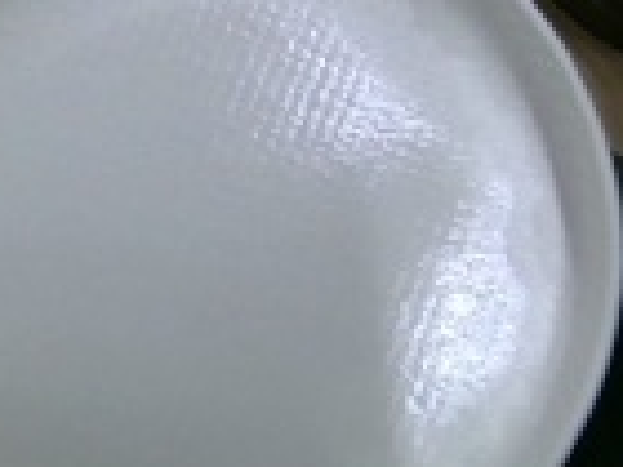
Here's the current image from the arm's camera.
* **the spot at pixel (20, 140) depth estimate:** 72 mm
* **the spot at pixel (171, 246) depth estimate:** 73 mm
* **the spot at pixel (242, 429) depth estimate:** 72 mm
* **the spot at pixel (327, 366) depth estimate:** 74 mm
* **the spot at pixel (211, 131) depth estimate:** 74 mm
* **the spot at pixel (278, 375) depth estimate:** 73 mm
